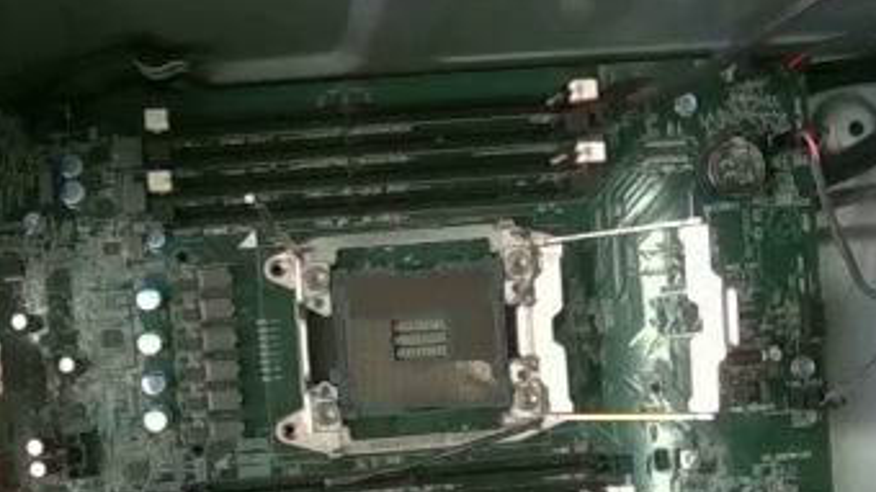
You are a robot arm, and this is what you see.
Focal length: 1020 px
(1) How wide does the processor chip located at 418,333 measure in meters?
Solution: 0.058 m.
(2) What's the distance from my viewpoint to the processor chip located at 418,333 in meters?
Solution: 0.353 m.
